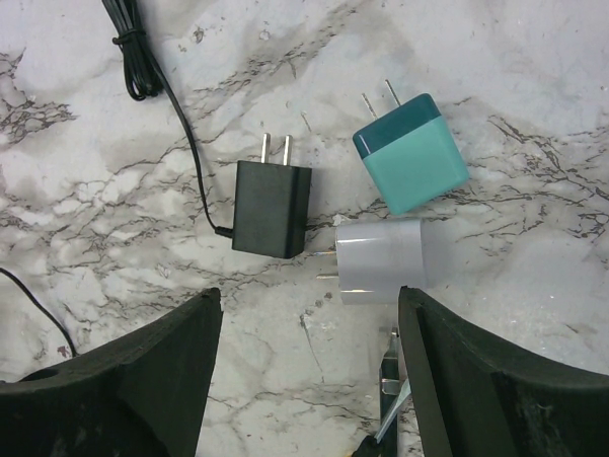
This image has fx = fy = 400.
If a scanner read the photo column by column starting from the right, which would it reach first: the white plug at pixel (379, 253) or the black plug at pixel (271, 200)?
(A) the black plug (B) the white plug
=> (B) the white plug
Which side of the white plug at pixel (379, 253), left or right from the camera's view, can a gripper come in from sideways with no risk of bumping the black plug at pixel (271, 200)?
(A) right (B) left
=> (A) right
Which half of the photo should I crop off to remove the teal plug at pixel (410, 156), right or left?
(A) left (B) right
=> (B) right
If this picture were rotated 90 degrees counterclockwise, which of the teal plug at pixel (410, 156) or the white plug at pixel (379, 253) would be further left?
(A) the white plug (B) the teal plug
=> (B) the teal plug
